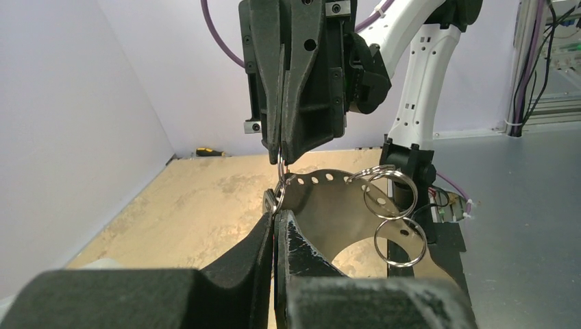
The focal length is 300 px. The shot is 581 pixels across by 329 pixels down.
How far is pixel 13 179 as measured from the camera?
0.61 m

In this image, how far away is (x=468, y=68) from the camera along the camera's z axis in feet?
2.23

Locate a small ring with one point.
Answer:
[280, 187]

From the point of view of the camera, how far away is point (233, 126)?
0.95 meters

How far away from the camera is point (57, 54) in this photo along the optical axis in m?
0.70

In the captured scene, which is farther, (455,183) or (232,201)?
(232,201)

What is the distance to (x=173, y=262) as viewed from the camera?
23.85 inches

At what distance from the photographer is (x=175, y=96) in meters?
0.94

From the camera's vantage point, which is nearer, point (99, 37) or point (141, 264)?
point (141, 264)

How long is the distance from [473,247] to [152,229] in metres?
0.69

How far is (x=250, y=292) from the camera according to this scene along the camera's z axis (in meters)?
0.07

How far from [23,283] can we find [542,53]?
1212mm

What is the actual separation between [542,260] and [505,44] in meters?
0.47

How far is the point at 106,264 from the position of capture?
0.34 meters

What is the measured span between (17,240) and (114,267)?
45.4cm

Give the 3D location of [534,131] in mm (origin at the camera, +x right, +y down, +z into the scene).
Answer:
(581, -85, 707)

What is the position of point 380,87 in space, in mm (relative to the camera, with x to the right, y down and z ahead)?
(94, -87, 322)
